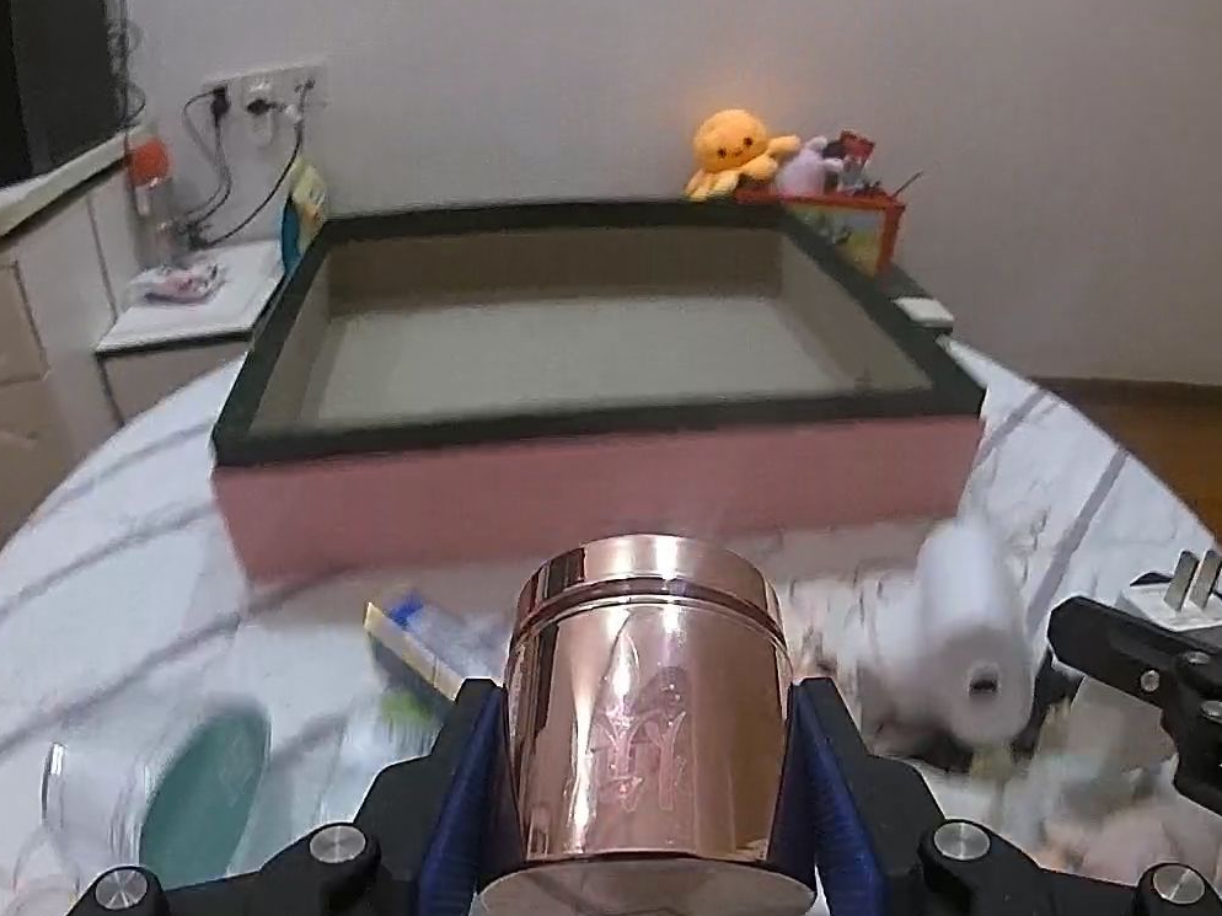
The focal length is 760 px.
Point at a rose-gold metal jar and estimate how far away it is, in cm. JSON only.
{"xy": [647, 821], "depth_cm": 8.1}
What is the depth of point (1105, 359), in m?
1.819
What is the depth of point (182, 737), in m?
0.142
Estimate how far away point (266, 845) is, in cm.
16.5
